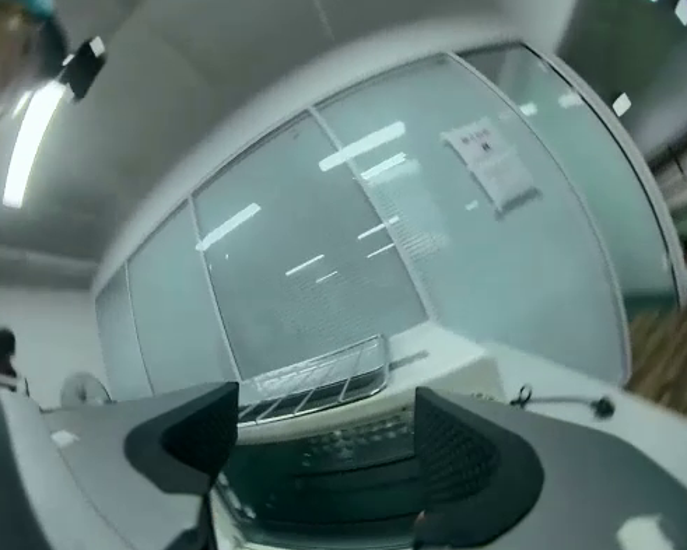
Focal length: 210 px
> What's the camera depth reading for the oven at (333, 469)?
~33.9 cm
> The point at (174, 367) or the point at (164, 203): which one is nearer the camera?
the point at (174, 367)
> quick q: the point at (234, 240) farther from cam than the point at (160, 121)?
no
> How far is the point at (314, 185) from me, looking through this camera?
~107.3 cm
> Distance, the oven at (333, 469) to the point at (174, 367)?
~147.6 cm
> Camera-to-point at (342, 192) range?
~103.4 cm
> Estimate the true distance between the point at (160, 121) and the point at (234, 240).
~171.0 cm
> Work out how far the point at (294, 100) is from the camera's viewpoint.
~118.8 cm
